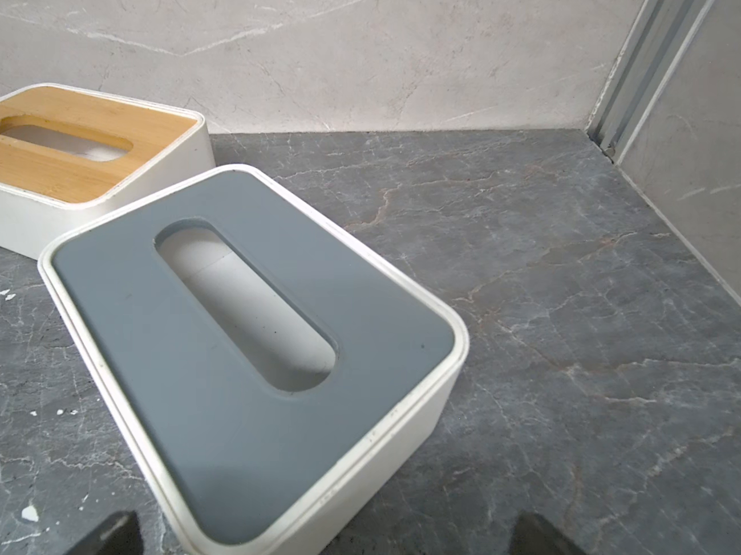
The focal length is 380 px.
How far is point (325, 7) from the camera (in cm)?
34.4
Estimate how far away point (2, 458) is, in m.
0.18
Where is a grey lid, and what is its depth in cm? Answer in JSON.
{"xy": [247, 442], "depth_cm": 12.7}
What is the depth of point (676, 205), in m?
0.34
